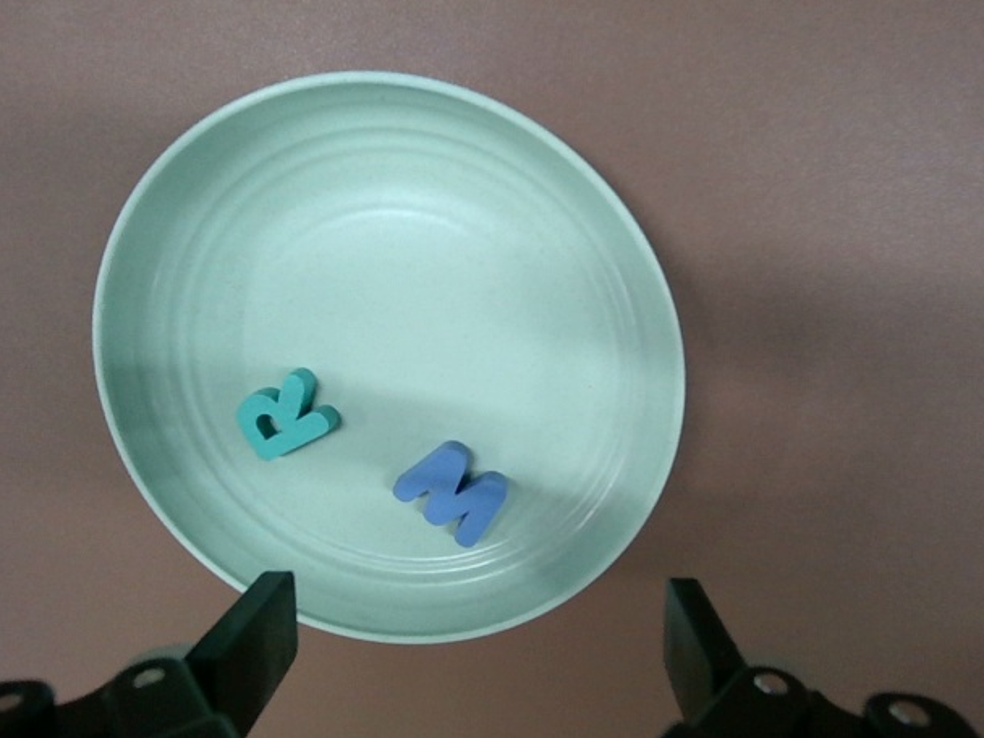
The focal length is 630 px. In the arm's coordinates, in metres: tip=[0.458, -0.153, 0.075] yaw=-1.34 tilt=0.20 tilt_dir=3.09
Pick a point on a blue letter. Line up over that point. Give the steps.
Blue letter: pixel (455, 492)
Going straight down, the gripper lands at: (504, 485)
Gap right in the picture ≈ -0.018 m
Gap up in the picture ≈ -0.004 m
Picture right, in the arm's axes = (cos(yaw), sin(yaw)) = (cos(-1.34), sin(-1.34)) = (0.229, -0.973)
Picture up, in the arm's axes = (-sin(yaw), cos(yaw)) = (0.973, 0.229)
Move = gap right * picture right + gap up * picture up = -0.018 * (0.229, -0.973) + (-0.004) * (0.973, 0.229) = (-0.008, 0.017) m
Goal = tip + move = (0.458, -0.153) + (-0.008, 0.017) = (0.450, -0.136) m
Distance to move = sqrt((-0.008)^2 + 0.017^2) = 0.019 m
Already lined up (within 0.02 m)? 0.019 < 0.02, so yes
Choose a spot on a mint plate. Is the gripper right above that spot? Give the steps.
Mint plate: pixel (387, 235)
Going straight down, the gripper lands at: (504, 485)
Gap right in the picture ≈ -0.038 m
Gap up in the picture ≈ 0.091 m
Picture right, in the arm's axes = (cos(yaw), sin(yaw)) = (cos(-1.34), sin(-1.34)) = (0.229, -0.973)
Picture up, in the arm's axes = (-sin(yaw), cos(yaw)) = (0.973, 0.229)
Move = gap right * picture right + gap up * picture up = -0.038 * (0.229, -0.973) + 0.091 * (0.973, 0.229) = (0.080, 0.058) m
Goal = tip + move = (0.458, -0.153) + (0.080, 0.058) = (0.538, -0.095) m
Distance to move = sqrt(0.080^2 + 0.058^2) = 0.099 m
Lined up (within 0.02 m)? 0.099 >= 0.02, so no
